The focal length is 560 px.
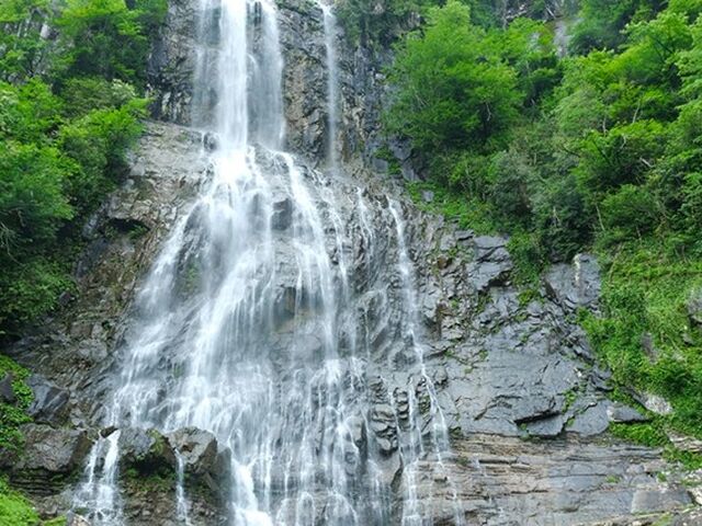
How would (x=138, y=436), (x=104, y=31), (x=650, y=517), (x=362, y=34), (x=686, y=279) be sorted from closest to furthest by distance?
1. (x=650, y=517)
2. (x=138, y=436)
3. (x=686, y=279)
4. (x=104, y=31)
5. (x=362, y=34)

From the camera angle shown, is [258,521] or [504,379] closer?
[258,521]

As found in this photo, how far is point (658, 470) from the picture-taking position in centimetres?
1137

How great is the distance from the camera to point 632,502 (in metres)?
10.9

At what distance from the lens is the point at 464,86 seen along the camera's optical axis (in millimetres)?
22156

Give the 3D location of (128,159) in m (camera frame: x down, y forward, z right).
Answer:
(-3.53, 19.09, -7.57)

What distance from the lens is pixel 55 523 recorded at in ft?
31.7

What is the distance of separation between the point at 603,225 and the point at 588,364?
4.08 meters

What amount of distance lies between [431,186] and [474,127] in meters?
2.81

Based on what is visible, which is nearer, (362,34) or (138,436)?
(138,436)

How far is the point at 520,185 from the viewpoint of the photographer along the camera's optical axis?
61.4 ft

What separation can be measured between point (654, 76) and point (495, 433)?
11737 mm

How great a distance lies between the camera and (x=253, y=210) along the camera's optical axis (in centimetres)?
1820

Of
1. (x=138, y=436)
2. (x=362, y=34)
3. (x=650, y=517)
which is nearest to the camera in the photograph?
(x=650, y=517)

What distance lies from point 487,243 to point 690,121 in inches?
267

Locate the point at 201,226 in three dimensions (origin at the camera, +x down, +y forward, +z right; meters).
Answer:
(-1.13, 17.28, -4.62)

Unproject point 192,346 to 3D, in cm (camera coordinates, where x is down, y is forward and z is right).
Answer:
(218, 1455, -412)

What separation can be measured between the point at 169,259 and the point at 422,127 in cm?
1187

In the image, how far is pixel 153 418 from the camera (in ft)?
42.3

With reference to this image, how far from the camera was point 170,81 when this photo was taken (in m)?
24.6

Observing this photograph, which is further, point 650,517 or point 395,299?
point 395,299

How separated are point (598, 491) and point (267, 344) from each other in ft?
27.7

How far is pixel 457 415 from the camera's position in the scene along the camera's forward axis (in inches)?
541
